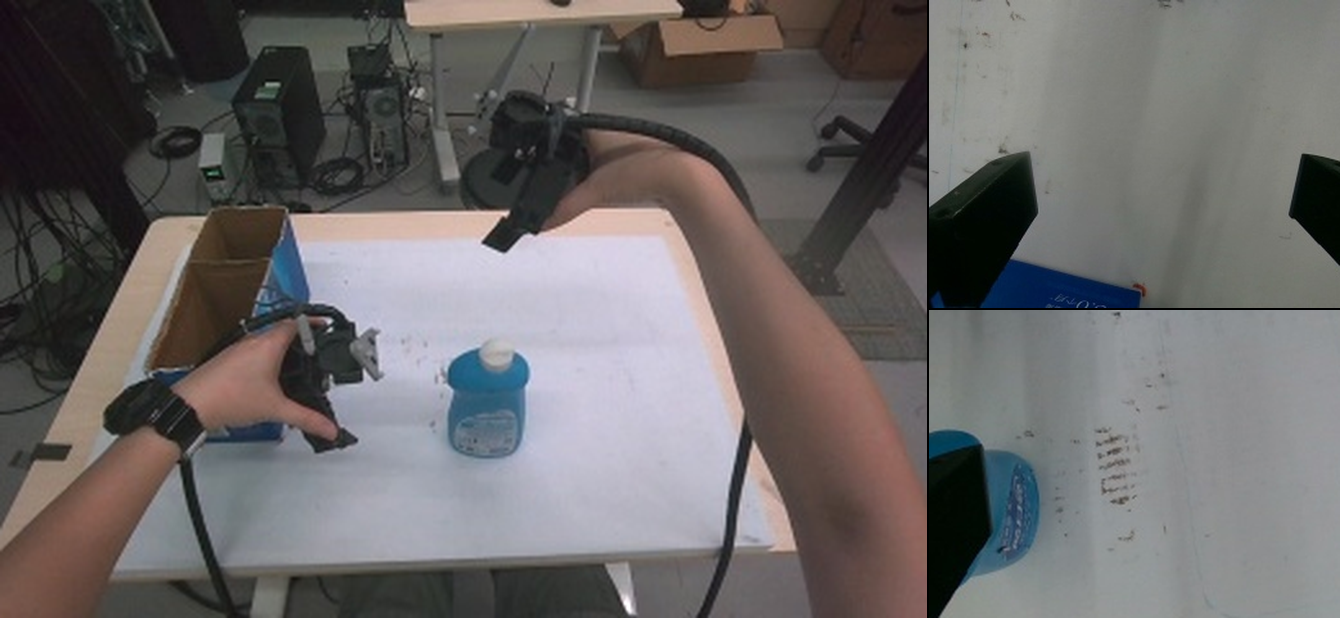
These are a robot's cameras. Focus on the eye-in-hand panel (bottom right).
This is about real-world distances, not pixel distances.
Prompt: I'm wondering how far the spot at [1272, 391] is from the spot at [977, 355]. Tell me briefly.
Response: Roughly 28.6 centimeters in a straight line.

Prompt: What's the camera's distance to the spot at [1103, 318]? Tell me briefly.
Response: 38.1 centimeters or so.

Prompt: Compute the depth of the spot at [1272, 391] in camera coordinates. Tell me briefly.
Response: Roughly 38.6 centimeters.

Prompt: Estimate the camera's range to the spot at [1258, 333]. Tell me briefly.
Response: Around 39.1 centimeters.

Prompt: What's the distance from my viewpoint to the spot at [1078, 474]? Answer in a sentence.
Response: It's about 36.5 centimeters away.

